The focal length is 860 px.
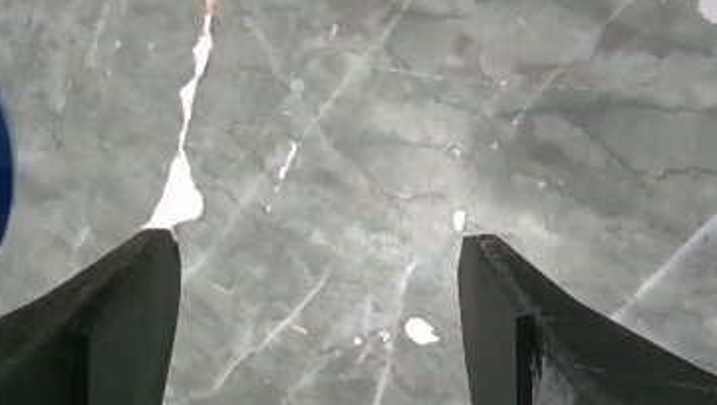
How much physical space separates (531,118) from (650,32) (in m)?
0.029

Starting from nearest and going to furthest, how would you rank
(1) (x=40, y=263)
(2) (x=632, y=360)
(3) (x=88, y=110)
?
(2) (x=632, y=360), (3) (x=88, y=110), (1) (x=40, y=263)

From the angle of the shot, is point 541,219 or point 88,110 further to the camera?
point 88,110

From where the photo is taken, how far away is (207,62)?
0.223 m

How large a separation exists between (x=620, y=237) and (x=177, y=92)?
124mm

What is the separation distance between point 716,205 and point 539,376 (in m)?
0.084

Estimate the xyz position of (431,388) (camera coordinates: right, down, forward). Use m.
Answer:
(0.017, 0.042, 0.200)

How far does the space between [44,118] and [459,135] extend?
146 millimetres

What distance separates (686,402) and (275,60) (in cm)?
15.3

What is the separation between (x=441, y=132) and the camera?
187 millimetres

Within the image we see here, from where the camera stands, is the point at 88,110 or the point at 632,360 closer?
the point at 632,360

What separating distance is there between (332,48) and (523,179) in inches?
2.17

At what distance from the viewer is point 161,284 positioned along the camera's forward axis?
0.456ft

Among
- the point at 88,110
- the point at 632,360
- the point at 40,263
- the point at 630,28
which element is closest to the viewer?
the point at 632,360

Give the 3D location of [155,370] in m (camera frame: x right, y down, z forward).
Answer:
(-0.031, 0.026, 0.135)

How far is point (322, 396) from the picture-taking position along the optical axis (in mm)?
220

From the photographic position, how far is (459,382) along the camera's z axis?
0.195 meters

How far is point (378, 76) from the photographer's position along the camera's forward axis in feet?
0.636

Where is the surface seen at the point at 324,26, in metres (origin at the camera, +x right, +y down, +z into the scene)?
(-0.008, -0.041, 0.200)

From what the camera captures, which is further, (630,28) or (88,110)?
(88,110)

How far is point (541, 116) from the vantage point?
0.173m

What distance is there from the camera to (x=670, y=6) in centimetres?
15.5

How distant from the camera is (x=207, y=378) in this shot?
9.58 inches
